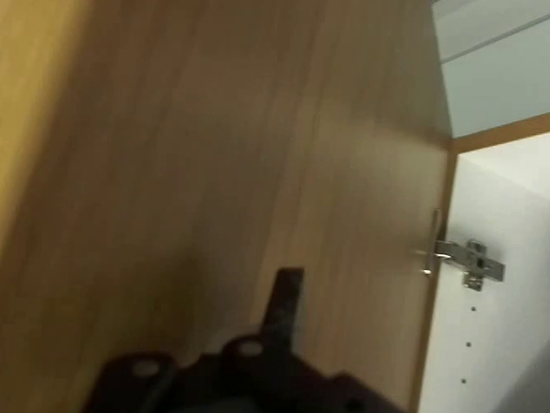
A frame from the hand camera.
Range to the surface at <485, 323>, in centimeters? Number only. 56.0
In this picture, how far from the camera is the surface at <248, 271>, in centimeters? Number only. 16.6
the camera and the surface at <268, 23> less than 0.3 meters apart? yes
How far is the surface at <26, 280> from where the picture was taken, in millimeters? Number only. 96
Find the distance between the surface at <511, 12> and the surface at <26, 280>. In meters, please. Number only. 1.126
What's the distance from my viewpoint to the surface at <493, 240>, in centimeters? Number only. 57.6
